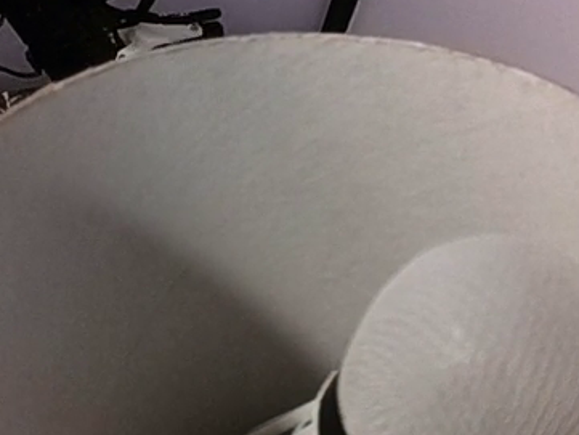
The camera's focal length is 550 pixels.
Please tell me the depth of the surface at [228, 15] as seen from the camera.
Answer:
77.7cm.
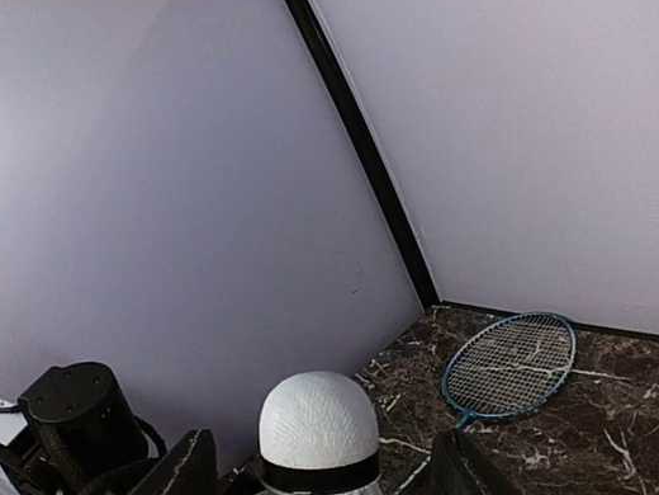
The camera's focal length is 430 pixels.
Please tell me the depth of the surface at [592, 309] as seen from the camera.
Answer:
60.3cm.
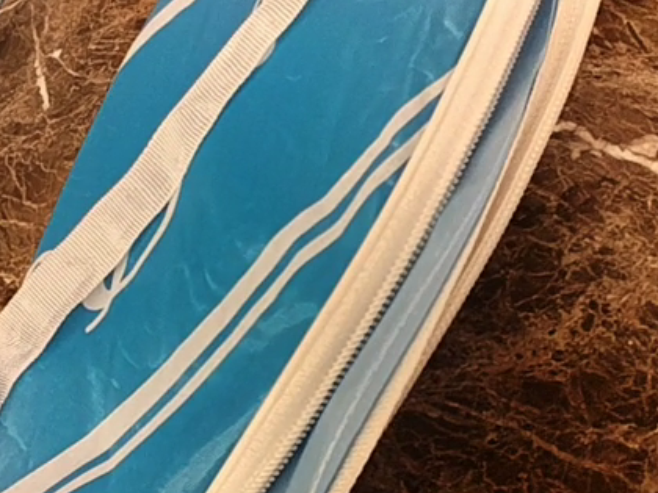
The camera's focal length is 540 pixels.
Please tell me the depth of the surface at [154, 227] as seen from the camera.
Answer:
14.3cm.
